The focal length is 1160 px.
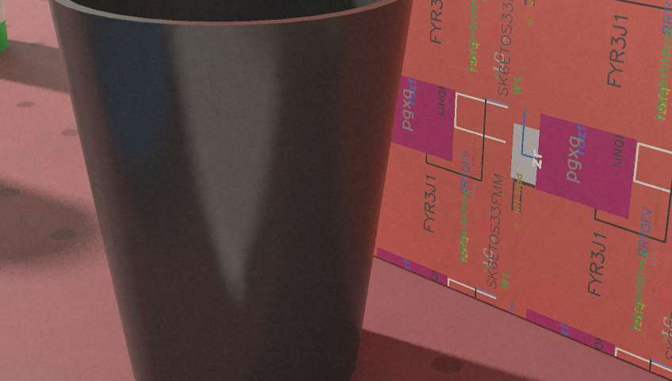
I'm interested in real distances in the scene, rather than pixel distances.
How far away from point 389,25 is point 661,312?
0.113m

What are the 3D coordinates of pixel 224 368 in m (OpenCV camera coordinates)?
(-0.028, 0.045, 0.291)

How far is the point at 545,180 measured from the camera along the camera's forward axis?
0.329 meters

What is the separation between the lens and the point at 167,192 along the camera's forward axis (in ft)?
0.882

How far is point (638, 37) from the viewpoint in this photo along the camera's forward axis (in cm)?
29.5

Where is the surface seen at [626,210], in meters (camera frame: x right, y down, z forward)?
(0.078, 0.005, 0.312)

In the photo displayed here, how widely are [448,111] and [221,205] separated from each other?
0.104 m

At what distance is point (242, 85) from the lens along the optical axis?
25.3 centimetres

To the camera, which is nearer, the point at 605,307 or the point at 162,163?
the point at 162,163

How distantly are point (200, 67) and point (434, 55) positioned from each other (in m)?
0.112

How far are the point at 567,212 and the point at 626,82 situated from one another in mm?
44

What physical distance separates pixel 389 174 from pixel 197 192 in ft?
0.385

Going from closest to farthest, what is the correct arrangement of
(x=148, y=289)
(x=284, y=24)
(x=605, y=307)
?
(x=284, y=24) < (x=148, y=289) < (x=605, y=307)

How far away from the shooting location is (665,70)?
0.292m

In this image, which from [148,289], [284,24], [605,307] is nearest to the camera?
[284,24]

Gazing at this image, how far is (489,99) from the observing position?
33.6cm

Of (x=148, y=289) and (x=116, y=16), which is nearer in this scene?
(x=116, y=16)

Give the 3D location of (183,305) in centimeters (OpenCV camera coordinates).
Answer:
(-3.7, 2.8, 28.4)

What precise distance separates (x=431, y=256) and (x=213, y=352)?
0.103m

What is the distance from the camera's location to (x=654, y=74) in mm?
295

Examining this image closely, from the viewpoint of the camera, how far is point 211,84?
0.253 meters

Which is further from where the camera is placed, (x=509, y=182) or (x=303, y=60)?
(x=509, y=182)

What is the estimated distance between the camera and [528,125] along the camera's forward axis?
328mm
